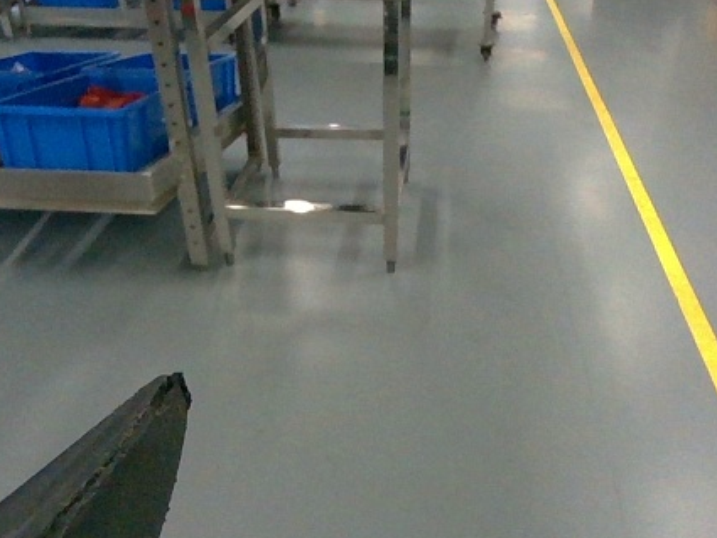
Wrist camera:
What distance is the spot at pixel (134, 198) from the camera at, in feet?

That's 5.4 ft.

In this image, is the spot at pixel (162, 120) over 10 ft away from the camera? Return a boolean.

false

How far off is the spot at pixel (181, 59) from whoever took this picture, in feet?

About 5.3 ft from the camera.

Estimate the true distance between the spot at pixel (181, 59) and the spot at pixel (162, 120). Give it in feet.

Somewhere around 0.7 ft.

